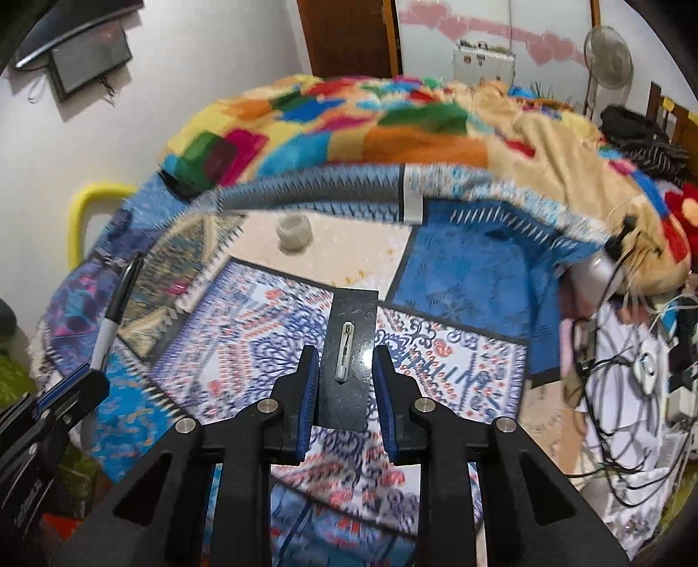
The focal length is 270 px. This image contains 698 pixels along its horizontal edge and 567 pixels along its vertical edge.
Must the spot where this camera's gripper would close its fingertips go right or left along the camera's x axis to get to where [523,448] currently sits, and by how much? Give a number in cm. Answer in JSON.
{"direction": "right", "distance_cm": 4.9}

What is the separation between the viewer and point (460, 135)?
1.056 ft

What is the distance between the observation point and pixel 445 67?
3.888 feet

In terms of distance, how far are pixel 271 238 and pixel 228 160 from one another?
343mm

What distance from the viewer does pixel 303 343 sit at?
0.714 feet

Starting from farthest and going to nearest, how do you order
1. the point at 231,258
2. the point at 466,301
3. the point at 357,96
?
the point at 357,96 → the point at 231,258 → the point at 466,301

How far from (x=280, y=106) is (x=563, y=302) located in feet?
2.416

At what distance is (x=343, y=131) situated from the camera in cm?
35.5

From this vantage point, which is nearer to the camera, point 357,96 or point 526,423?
point 526,423

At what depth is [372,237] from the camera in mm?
274

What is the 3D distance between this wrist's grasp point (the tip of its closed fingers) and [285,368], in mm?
94

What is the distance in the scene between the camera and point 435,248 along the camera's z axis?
252 millimetres

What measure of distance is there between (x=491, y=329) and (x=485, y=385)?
0.158 feet

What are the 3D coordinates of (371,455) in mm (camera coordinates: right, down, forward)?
(21, 114, 158)

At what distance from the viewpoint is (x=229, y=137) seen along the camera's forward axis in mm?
503

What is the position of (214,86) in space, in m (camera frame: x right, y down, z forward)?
(-0.768, -1.236, 1.163)

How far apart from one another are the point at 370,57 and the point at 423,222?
2385 mm

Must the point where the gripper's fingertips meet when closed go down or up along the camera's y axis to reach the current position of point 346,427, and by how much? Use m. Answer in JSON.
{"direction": "down", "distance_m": 0.024}

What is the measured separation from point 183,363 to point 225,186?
0.408 metres

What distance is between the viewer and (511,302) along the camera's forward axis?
0.206 m

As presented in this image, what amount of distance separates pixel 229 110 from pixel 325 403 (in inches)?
28.43

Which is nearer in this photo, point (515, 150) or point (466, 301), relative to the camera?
point (466, 301)

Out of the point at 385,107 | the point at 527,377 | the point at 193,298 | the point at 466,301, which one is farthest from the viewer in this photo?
the point at 385,107

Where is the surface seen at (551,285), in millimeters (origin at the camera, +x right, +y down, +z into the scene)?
(191, -3, 189)

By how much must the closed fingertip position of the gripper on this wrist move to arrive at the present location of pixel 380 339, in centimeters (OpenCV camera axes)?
(3.1, 0.4, 8.1)

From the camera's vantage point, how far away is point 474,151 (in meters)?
0.293
